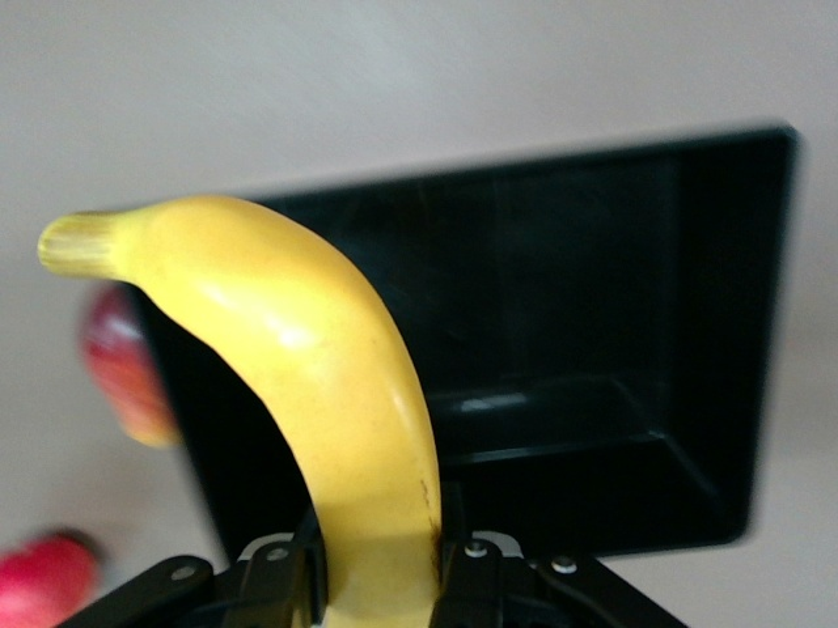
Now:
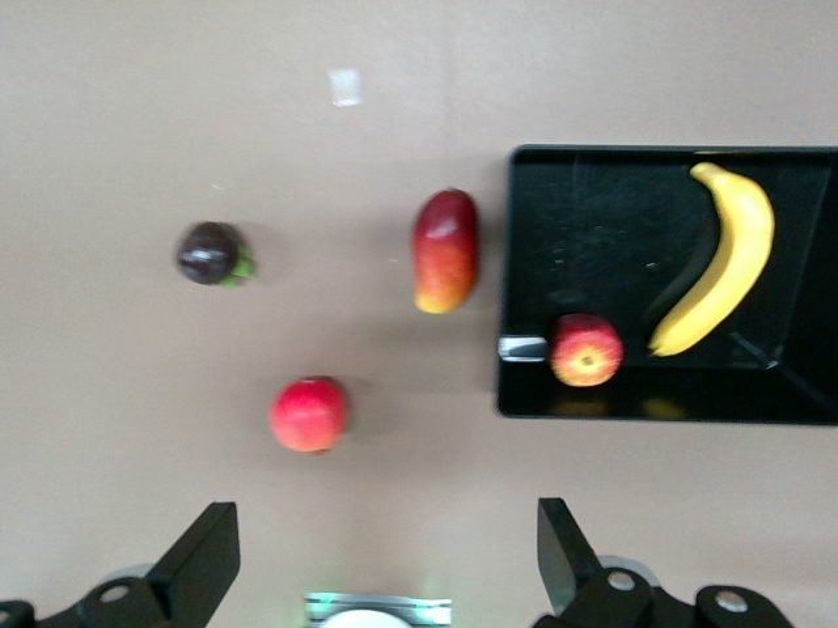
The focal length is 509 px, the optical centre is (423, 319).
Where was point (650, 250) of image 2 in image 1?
[450, 309]
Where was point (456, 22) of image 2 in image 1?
[63, 25]
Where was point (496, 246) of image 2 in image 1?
hidden
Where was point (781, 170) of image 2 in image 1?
[607, 174]
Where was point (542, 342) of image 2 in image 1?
hidden
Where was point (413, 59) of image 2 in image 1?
[19, 90]
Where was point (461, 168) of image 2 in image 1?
hidden
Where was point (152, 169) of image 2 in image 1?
out of view
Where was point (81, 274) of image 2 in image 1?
out of view
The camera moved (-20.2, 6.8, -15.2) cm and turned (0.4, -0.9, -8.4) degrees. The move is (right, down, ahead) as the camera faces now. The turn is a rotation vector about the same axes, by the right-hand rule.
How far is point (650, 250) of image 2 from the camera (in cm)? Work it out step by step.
In image 1: (450, 309)
Lens distortion: small
Without the rotation = (450, 309) rotated by (-0.4, 0.9, 8.4) degrees = (459, 317)
Shift in x = 459 − 650 = -191 px
Pixels from centre = 459 − 423 = 36 px
Depth = (focal length × move right − pixels from centre × move ahead) ÷ shift = (509 × (-20.2) − 36 × (-15.2)) ÷ (-191) = (-10281.8 − (-547.2)) ÷ (-191) = -9734.6 ÷ (-191) = 51.0 cm
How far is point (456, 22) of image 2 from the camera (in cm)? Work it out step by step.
In image 1: (63, 25)
Lens distortion: small
Without the rotation = (63, 25) rotated by (-0.4, 0.9, 8.4) degrees = (122, -15)
Shift in x = 122 − 456 = -334 px
Pixels from centre = 122 − 423 = -301 px
Depth = (focal length × move right − pixels from centre × move ahead) ÷ shift = (509 × (-20.2) − (-301) × (-15.2)) ÷ (-334) = (-10281.8 − 4575.2) ÷ (-334) = -14857 ÷ (-334) = 44.5 cm
